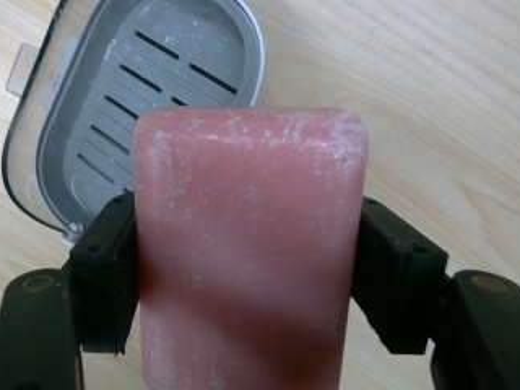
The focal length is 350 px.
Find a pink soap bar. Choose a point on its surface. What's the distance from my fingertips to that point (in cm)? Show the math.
Where the fingertips would meet: pixel (238, 215), depth ≈ 11.2 cm
Pink soap bar: pixel (251, 173), depth ≈ 7.1 cm
Forward = object depth - fingertip depth = 7.1 - 11.2 = -4.1 cm
Right of the fingertips ≈ -0.1 cm
Down from the fingertips ≈ -1.1 cm
Straight-line distance = √(forward² + right² + down²) = √((-4.1)² + (-0.1)² + (-1.1)²) = 4.2 cm
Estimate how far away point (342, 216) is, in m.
0.072
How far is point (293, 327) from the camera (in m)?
0.077
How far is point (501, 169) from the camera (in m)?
0.186
